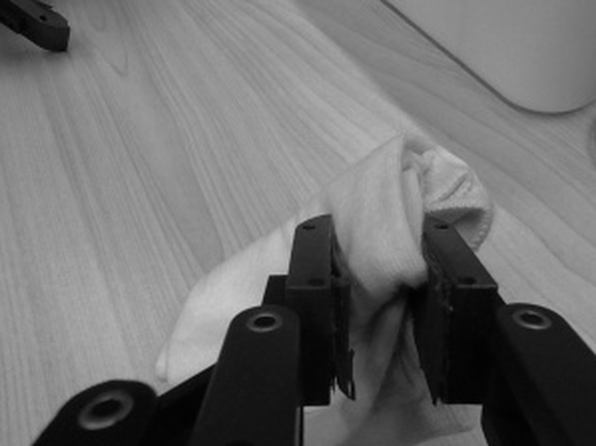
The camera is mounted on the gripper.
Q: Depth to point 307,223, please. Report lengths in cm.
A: 9.6 centimetres
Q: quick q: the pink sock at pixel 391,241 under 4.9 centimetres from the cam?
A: no
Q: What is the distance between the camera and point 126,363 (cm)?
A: 15.2 centimetres
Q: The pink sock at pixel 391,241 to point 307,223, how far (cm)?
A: 2.1 centimetres
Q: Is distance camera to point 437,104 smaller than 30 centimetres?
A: yes
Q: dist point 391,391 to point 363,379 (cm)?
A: 0.8 centimetres
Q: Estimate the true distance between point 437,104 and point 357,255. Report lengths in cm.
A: 13.5 centimetres
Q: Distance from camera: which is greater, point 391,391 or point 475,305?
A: point 391,391
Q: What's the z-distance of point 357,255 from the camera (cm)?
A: 8.7 centimetres
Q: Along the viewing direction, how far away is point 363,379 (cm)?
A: 8.8 centimetres
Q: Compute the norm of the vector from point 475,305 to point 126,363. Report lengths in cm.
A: 12.6 centimetres
